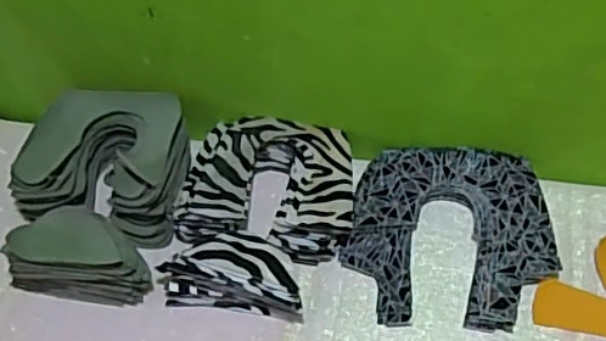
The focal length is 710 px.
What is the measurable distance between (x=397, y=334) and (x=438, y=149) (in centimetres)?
20.2

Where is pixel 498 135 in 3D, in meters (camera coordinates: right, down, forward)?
(0.196, -0.035, 0.701)

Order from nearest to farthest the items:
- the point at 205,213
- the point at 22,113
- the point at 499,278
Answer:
the point at 499,278, the point at 205,213, the point at 22,113

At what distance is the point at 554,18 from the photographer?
56.9 centimetres

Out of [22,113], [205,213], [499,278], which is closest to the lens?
[499,278]

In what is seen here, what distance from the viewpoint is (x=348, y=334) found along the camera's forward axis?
63.2 cm

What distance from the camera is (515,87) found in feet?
2.119

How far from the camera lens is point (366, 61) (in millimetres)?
676

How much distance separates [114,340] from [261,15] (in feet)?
1.060

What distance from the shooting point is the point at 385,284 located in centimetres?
65.5

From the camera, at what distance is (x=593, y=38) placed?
570 millimetres

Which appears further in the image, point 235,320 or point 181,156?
point 181,156

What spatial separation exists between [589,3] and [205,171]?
384mm

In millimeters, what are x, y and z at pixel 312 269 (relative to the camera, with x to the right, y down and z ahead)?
(9, 95, 673)

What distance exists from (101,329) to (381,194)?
292 millimetres

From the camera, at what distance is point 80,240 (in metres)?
0.647

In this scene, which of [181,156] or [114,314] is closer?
[114,314]

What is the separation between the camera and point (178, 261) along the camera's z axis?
634 mm

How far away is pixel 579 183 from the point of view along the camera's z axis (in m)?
0.729

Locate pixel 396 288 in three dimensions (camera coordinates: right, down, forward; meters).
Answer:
(0.087, 0.110, 0.651)

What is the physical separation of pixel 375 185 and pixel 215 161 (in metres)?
0.162

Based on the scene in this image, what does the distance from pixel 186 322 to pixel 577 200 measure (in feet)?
1.352

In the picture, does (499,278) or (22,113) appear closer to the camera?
(499,278)
